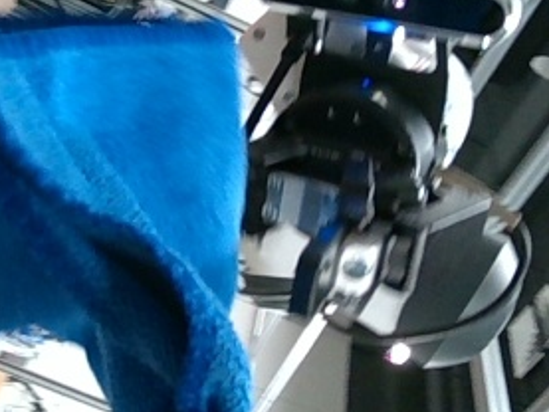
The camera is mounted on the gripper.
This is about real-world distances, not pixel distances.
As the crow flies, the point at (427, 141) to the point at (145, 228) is 15 centimeters.
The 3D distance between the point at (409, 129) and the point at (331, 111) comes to 3 centimeters.
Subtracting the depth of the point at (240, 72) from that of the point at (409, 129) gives 9 centimeters.
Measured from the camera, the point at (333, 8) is 31 centimeters away.
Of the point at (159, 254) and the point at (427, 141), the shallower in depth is the point at (159, 254).
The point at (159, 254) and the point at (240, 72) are 6 centimeters apart.
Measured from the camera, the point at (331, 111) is 30 centimeters away.
